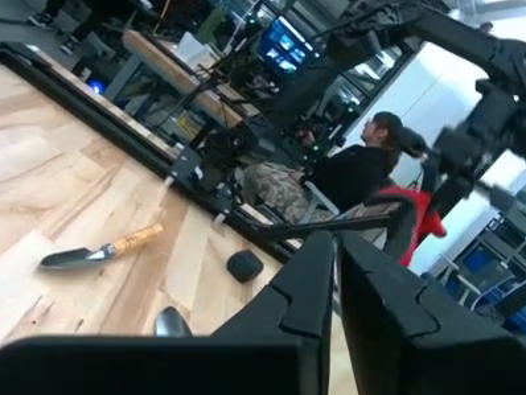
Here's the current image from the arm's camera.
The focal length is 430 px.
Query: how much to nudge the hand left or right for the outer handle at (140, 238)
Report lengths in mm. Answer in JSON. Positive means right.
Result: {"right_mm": -188}
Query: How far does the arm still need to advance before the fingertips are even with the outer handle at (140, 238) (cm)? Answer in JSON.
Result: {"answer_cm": 33.3}
